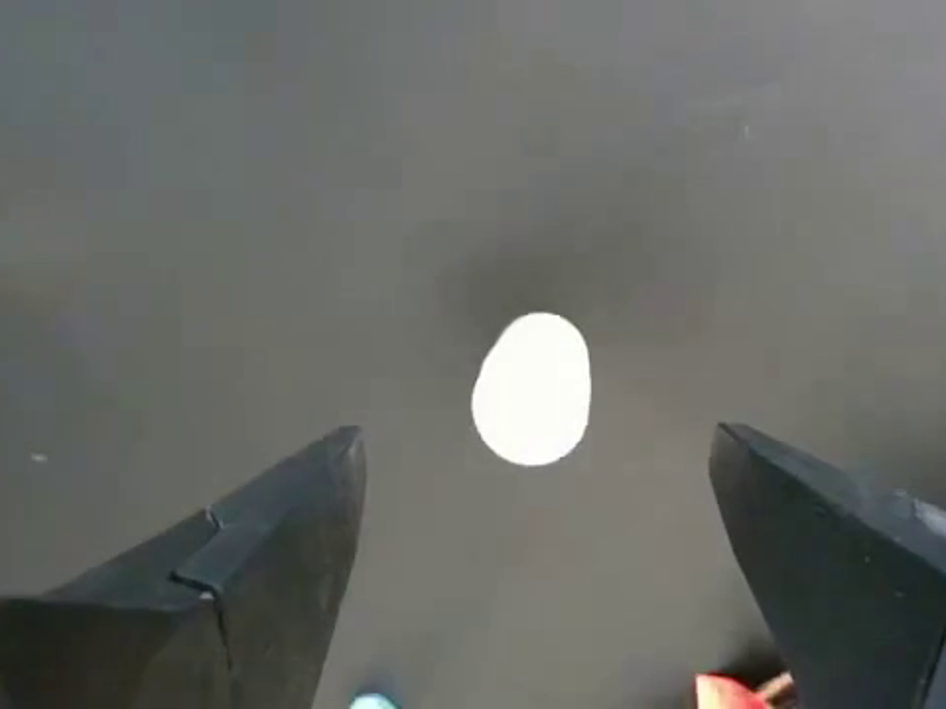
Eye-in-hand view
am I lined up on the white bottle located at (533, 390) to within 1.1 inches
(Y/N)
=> Y
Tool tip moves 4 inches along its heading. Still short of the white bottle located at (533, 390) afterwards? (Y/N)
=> N
